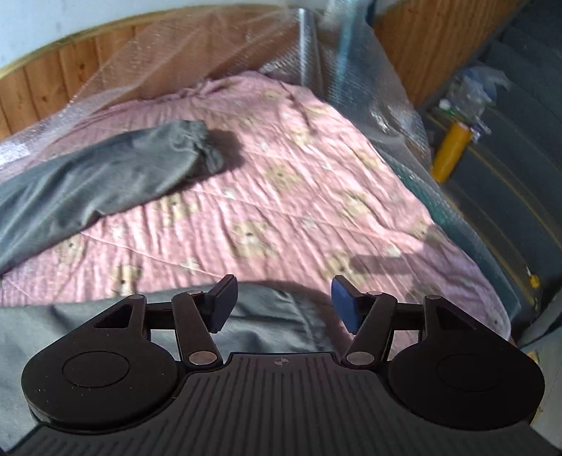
* **point (408, 182) depth (from camera):** 447 millimeters.
* **point (393, 232) camera distance:** 367 millimeters.
* **point (345, 423) distance to camera:** 39 millimeters.
* **farther from viewpoint point (123, 55) vs point (294, 378):** Point (123, 55).
* **dist point (408, 182) to point (294, 378):** 471 millimeters.
